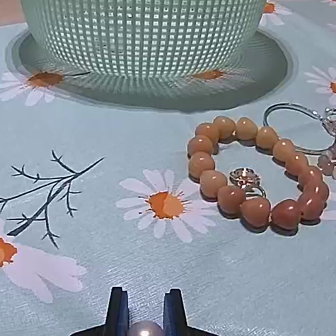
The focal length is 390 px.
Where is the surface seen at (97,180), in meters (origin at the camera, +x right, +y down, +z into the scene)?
(-0.031, 0.005, 0.169)

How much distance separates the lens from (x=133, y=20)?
0.197m

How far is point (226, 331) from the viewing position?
0.114m

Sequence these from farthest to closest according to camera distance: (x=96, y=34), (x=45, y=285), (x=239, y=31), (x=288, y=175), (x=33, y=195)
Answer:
(x=239, y=31), (x=96, y=34), (x=288, y=175), (x=33, y=195), (x=45, y=285)

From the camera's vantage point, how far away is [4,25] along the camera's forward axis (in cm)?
32.3

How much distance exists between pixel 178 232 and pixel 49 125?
3.83 inches

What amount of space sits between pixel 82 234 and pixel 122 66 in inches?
4.74

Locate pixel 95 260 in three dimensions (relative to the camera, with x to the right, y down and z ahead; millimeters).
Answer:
(-26, 33, 134)

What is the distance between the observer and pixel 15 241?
139mm

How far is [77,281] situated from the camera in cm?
12.6

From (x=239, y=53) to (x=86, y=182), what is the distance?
0.158 meters

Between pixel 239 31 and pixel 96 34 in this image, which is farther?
pixel 239 31

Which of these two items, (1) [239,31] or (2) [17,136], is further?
(1) [239,31]

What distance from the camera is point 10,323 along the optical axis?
0.361 feet

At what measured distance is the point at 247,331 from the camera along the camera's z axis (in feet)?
0.376

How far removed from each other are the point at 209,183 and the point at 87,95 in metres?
0.101

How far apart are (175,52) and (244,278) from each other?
0.141m

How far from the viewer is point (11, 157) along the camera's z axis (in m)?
0.179

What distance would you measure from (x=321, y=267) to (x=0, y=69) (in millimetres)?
232

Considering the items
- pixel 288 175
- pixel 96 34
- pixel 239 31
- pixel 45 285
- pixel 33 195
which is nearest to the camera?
pixel 45 285

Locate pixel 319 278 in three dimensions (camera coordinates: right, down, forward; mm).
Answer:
(57, 40, 132)

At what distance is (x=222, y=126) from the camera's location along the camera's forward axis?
200 mm
